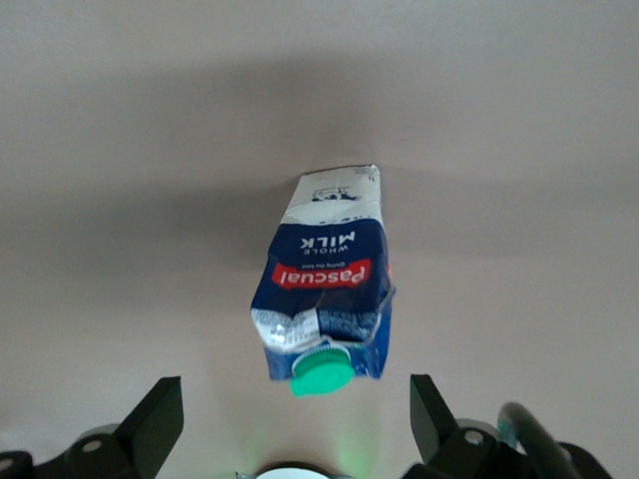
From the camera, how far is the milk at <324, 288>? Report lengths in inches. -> 8.1 inches
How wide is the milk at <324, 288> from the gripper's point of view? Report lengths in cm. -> 7.4 centimeters
